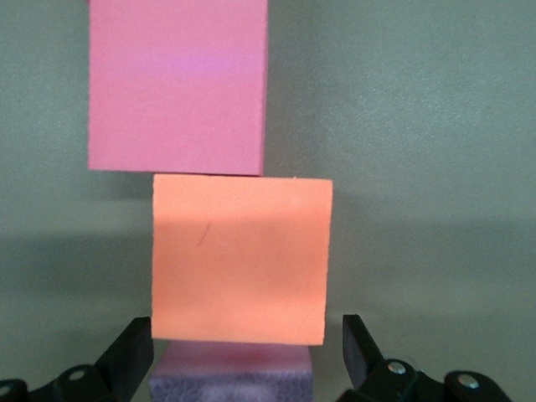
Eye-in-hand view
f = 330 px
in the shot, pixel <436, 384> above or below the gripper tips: below
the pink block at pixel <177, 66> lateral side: left
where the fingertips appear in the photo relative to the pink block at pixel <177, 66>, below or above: below
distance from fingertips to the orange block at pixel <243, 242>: 0.068 m
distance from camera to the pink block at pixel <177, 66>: 0.108 m
